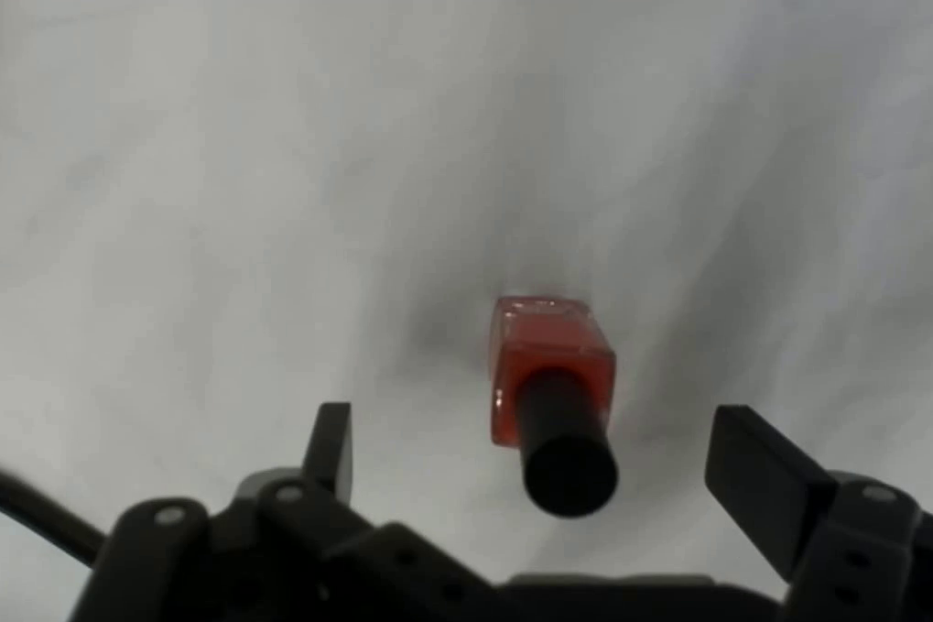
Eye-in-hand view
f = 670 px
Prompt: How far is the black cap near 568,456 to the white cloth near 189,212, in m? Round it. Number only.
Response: 0.13

